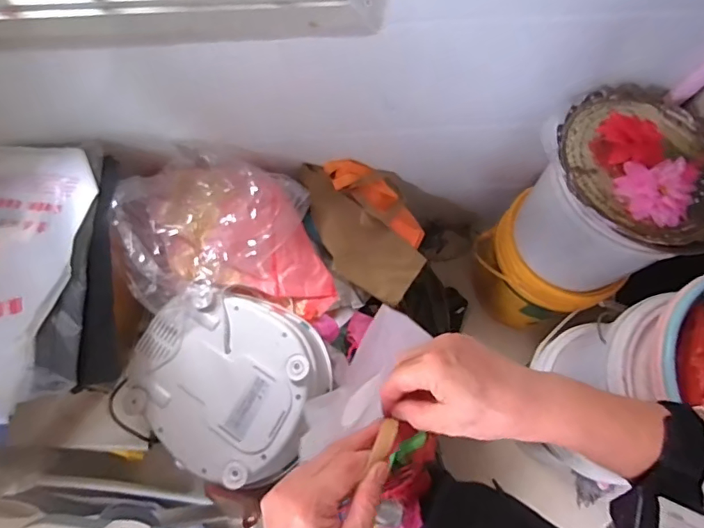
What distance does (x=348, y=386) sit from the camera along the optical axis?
773mm

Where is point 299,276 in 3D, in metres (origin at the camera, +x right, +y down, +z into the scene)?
(-0.112, 0.022, 1.065)

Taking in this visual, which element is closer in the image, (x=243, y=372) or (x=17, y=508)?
(x=17, y=508)

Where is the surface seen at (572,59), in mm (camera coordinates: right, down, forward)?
(509, -474, 1091)

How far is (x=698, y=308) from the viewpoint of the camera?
682 millimetres

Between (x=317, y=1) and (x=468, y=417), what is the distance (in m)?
0.62

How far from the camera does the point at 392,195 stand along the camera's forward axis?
1199 mm

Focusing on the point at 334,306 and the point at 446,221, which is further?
the point at 446,221

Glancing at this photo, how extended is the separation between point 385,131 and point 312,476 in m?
1.13

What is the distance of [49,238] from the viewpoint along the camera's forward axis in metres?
0.83

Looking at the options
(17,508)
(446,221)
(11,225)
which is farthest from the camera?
(446,221)

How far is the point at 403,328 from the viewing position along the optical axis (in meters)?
0.74

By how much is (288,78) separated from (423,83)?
36.1cm

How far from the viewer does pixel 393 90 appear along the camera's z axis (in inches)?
51.17

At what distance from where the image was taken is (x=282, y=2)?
700 mm

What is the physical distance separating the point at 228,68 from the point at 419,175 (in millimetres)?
618

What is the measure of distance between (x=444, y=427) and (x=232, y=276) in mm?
713

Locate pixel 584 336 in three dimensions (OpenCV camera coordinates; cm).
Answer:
(50.3, 15.0, 109.9)

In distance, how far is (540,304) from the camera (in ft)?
4.02

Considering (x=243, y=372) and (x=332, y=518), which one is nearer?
(x=332, y=518)

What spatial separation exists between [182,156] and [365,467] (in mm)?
792

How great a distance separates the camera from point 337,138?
136.6 centimetres

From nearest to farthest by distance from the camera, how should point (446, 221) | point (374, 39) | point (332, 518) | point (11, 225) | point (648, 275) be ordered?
point (332, 518), point (11, 225), point (648, 275), point (374, 39), point (446, 221)
